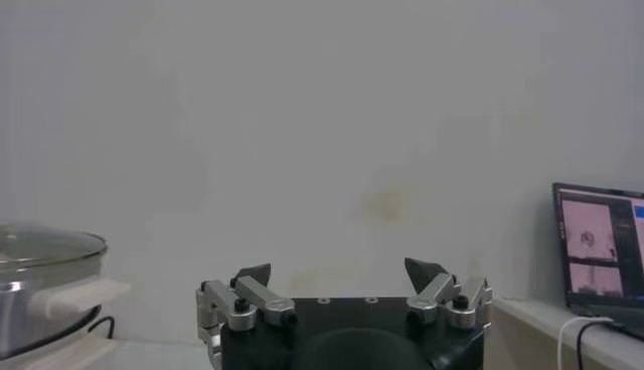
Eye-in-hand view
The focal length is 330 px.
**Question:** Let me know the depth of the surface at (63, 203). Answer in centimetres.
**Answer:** Somewhere near 65.6 centimetres.

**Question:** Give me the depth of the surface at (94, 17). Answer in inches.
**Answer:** Around 27.3 inches.

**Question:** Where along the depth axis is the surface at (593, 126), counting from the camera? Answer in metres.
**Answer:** Approximately 0.775 metres.

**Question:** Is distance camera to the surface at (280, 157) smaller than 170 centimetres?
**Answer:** Yes

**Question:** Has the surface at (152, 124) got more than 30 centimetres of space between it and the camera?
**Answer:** Yes

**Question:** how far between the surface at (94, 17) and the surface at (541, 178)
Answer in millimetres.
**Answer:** I'd say 1045 millimetres.

